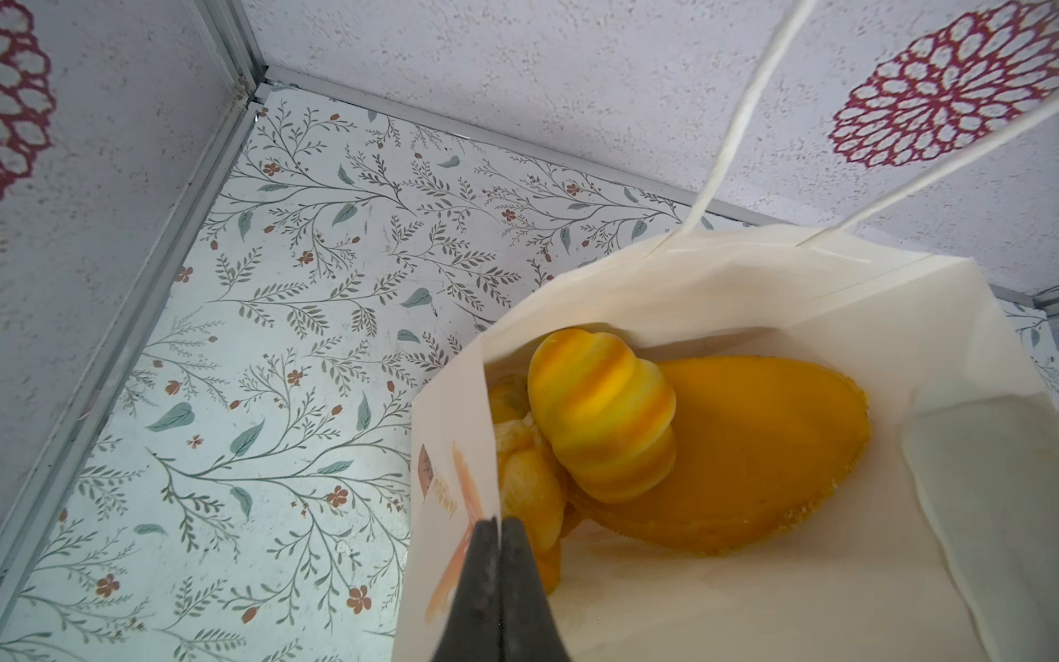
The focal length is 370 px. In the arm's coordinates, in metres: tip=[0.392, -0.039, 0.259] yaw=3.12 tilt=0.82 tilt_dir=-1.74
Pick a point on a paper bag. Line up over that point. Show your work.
Paper bag: pixel (917, 302)
Going straight down, the gripper lands at: (450, 490)
Offset right in the picture ≈ 0.177 m
Offset up in the picture ≈ 0.076 m
Picture right, in the arm's axes = (cos(yaw), sin(yaw)) = (cos(3.12), sin(3.12)) = (-1.000, 0.022)
Picture up, in the arm's axes = (-sin(yaw), cos(yaw)) = (-0.022, -1.000)
Move = offset right × picture right + offset up × picture up = 0.177 × (-1.000, 0.022) + 0.076 × (-0.022, -1.000) = (-0.179, -0.072) m
Goal = tip + move = (0.392, -0.039) + (-0.179, -0.072) = (0.213, -0.111) m
Length of the move = √((-0.179)² + (-0.072)²) = 0.193 m
Lined up already (within 0.02 m)? 0.193 ≥ 0.02, so no
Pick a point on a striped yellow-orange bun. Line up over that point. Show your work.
Striped yellow-orange bun: pixel (601, 394)
Going straight down, the gripper lands at: (450, 490)
Offset right in the picture ≈ 0.053 m
Offset up in the picture ≈ 0.044 m
Picture right, in the arm's axes = (cos(yaw), sin(yaw)) = (cos(3.12), sin(3.12)) = (-1.000, 0.022)
Picture up, in the arm's axes = (-sin(yaw), cos(yaw)) = (-0.022, -1.000)
Move = offset right × picture right + offset up × picture up = 0.053 × (-1.000, 0.022) + 0.044 × (-0.022, -1.000) = (-0.054, -0.043) m
Goal = tip + move = (0.392, -0.039) + (-0.054, -0.043) = (0.338, -0.082) m
Length of the move = √((-0.054)² + (-0.043)²) = 0.069 m
Lined up already (within 0.02 m)? 0.069 ≥ 0.02, so no
